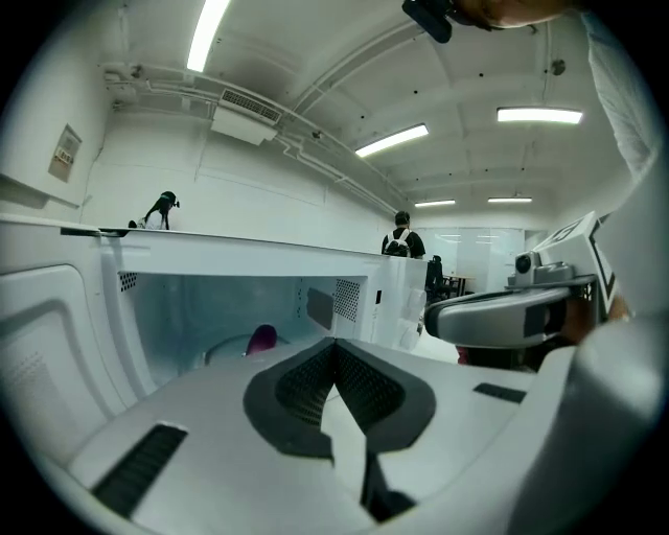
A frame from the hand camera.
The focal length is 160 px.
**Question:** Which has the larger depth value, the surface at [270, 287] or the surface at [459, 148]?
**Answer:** the surface at [459, 148]

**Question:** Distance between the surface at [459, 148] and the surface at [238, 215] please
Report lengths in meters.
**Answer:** 4.65 m

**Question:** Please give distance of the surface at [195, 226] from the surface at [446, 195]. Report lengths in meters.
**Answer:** 6.72 m

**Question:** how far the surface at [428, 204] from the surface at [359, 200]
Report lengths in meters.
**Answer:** 2.14 m

